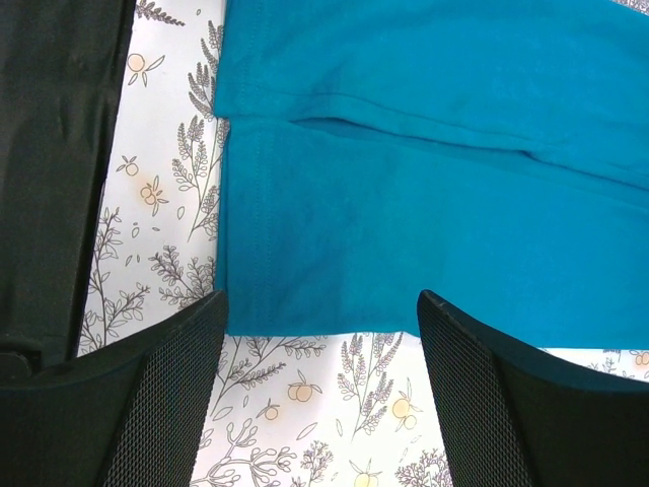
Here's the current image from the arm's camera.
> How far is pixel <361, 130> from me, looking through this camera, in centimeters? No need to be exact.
22
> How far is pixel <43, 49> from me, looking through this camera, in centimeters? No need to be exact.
18
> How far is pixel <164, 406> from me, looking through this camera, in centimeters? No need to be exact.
9
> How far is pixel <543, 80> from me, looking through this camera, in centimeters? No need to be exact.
25
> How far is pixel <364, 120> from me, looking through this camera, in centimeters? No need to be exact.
22
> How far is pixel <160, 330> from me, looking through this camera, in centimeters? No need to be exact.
10
